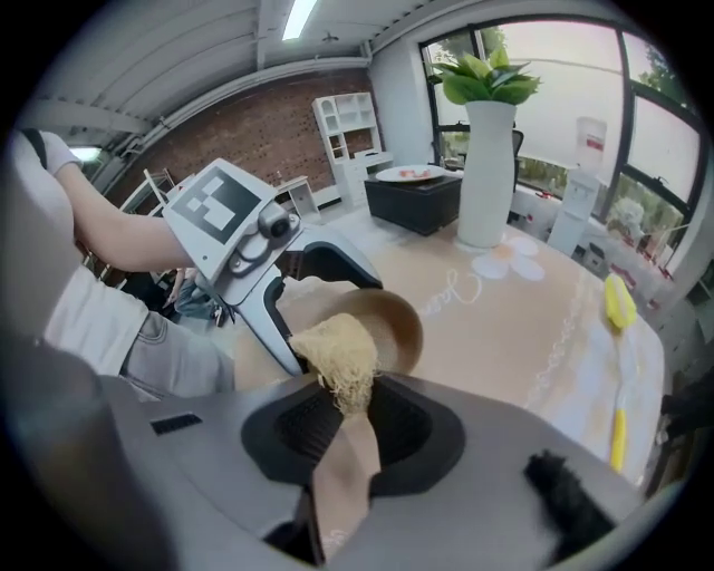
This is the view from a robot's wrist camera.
depth order the point at <333, 149> vs the point at <225, 233> - farther	The point at <333, 149>.
depth order the point at <391, 264> vs the point at <463, 380> - farther	The point at <391, 264>.
depth order the point at <502, 250> vs the point at <418, 157> - farther	The point at <418, 157>.
distance from camera to the point at <454, 253>	11 inches.
the point at <454, 253> ↔ the point at <225, 233> distance	13 inches.
